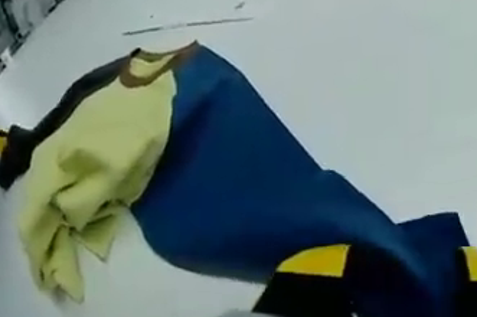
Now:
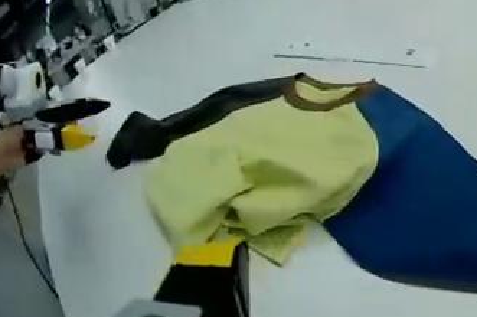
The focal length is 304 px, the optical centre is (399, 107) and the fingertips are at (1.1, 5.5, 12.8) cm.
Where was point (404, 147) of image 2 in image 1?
[199, 111]
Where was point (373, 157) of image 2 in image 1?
[165, 127]
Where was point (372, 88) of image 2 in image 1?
[193, 51]
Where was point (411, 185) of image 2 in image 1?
[207, 154]
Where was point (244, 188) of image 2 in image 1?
[65, 183]
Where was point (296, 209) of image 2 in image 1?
[100, 197]
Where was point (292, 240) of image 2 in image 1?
[110, 232]
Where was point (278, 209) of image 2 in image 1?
[87, 200]
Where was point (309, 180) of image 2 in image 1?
[104, 164]
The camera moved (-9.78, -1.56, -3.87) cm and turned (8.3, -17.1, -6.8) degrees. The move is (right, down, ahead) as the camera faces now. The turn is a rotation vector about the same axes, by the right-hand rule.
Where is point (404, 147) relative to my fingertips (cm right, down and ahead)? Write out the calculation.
Match in image 1: (199, 111)
Lens distortion: too large to triangulate
Depth ≈ 29.0 cm
Right of the camera = (x − centre x) × depth ÷ focal length = (404 − 399) × 29.0 ÷ 304 = 0.5 cm
Down from the camera = (y − centre y) × depth ÷ focal length = (147 − 107) × 29.0 ÷ 304 = 3.8 cm
Offset = (right, down, depth) − fingertips = (0.5, 3.8, 29.0) − (1.1, 5.5, 12.8) = (-0.6, -1.7, 16.2) cm
Between the fingers? no
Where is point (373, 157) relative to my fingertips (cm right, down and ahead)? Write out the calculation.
Match in image 1: (165, 127)
Lens distortion: too large to triangulate
Depth ≈ 25.9 cm
Right of the camera = (x − centre x) × depth ÷ focal length = (373 − 399) × 25.9 ÷ 304 = -2.2 cm
Down from the camera = (y − centre y) × depth ÷ focal length = (157 − 107) × 25.9 ÷ 304 = 4.3 cm
Offset = (right, down, depth) − fingertips = (-2.2, 4.3, 25.9) − (1.1, 5.5, 12.8) = (-3.3, -1.2, 13.1) cm
Between the fingers? no
